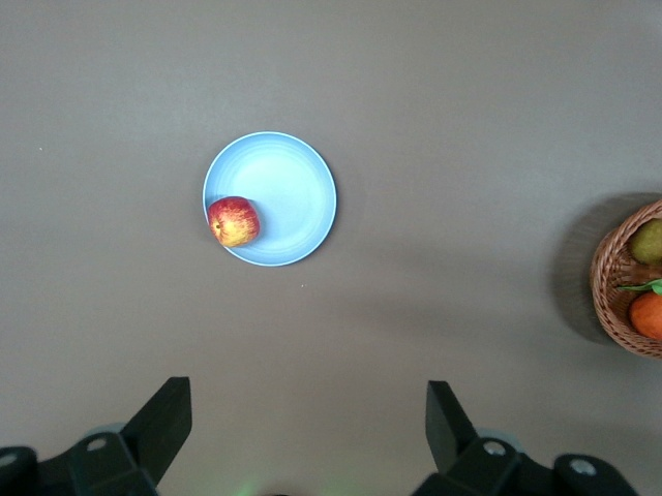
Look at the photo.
To push the wicker basket located at x=614, y=269 off the nearer of the photo's left and right edges, which side of it do I poke, left or right? Format: JSON

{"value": "left"}

To push the wicker basket located at x=614, y=269 aside, should the gripper travel along the right or left part of the frame? Format: JSON

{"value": "right"}

